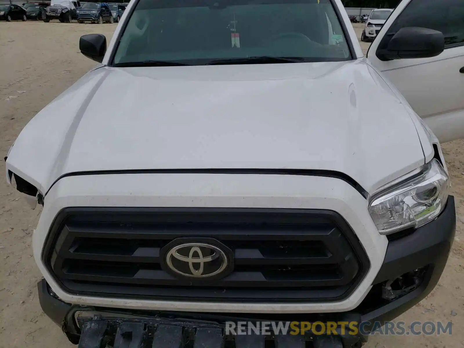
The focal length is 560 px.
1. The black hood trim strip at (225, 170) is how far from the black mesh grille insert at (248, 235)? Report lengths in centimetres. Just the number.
23.8
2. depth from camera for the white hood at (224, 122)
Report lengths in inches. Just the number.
85.5
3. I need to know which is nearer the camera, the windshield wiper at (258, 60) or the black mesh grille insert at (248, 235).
black mesh grille insert
